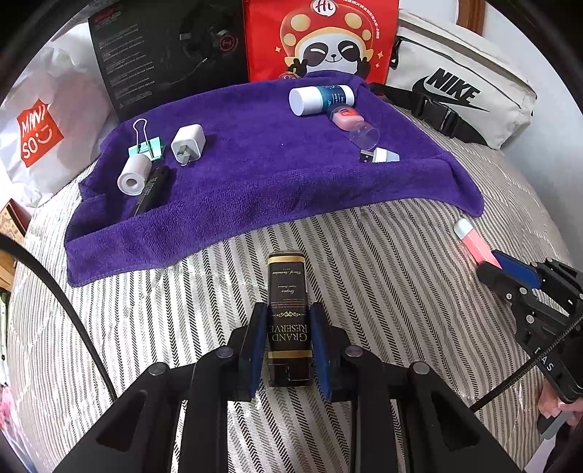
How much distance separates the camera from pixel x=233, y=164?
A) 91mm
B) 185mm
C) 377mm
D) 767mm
B)
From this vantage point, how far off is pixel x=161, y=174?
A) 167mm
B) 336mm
A)
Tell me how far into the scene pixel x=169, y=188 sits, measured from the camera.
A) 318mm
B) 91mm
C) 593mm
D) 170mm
D)
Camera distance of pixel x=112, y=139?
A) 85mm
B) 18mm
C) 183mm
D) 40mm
C)
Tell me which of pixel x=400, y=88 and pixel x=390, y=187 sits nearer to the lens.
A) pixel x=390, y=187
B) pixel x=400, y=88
A)
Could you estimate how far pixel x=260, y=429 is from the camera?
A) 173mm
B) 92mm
B)
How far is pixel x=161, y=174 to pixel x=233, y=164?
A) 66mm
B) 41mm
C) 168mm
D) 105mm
A)
